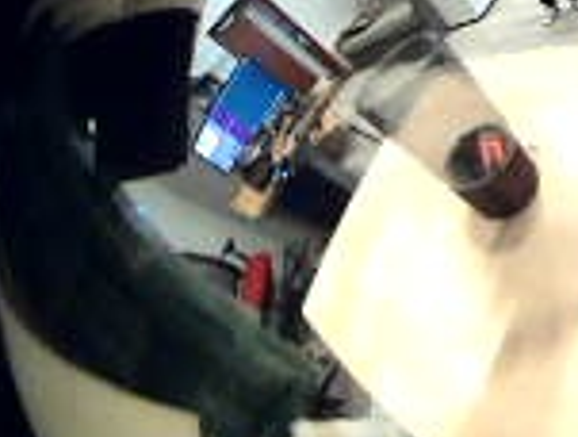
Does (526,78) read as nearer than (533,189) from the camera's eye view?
No

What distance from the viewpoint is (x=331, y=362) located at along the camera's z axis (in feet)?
6.053

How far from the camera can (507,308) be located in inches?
11.03

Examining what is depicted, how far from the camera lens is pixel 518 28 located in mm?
1465

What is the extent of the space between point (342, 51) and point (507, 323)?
436.0cm

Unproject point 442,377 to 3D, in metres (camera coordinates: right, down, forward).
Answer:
(0.180, 0.228, 0.341)

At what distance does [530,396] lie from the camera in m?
0.214

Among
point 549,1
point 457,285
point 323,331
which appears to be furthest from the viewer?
point 549,1

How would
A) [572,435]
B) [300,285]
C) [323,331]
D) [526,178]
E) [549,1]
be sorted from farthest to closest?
[300,285]
[549,1]
[323,331]
[526,178]
[572,435]

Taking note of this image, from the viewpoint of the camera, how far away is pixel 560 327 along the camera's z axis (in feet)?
0.671

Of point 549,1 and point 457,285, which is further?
point 549,1

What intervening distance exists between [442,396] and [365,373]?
0.179 m

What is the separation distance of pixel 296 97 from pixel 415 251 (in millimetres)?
1505

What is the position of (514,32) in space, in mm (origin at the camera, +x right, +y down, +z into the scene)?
(1428, -1489, 1483)

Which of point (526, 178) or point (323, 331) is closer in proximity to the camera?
point (526, 178)

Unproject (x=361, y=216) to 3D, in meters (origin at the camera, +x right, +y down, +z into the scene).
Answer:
(0.167, -0.004, 0.697)

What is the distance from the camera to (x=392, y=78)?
318 millimetres

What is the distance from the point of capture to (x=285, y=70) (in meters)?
4.160

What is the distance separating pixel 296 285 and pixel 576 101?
7.841ft

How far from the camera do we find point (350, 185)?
151.7 cm

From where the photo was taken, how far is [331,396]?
1744 millimetres

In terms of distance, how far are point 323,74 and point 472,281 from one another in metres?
4.551

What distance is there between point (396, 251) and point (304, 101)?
4.255ft
